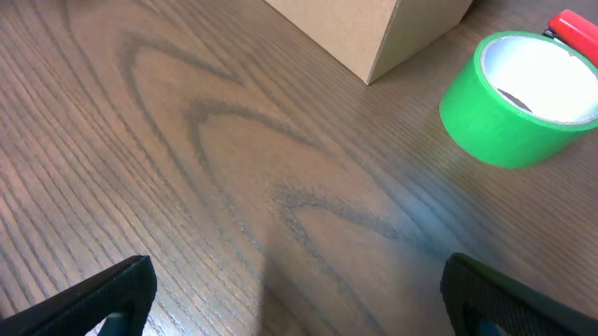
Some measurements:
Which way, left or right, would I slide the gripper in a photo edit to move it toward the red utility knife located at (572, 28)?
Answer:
right
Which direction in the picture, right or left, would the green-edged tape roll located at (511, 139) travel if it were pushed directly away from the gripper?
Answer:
right
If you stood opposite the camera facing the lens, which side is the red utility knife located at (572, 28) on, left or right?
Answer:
left
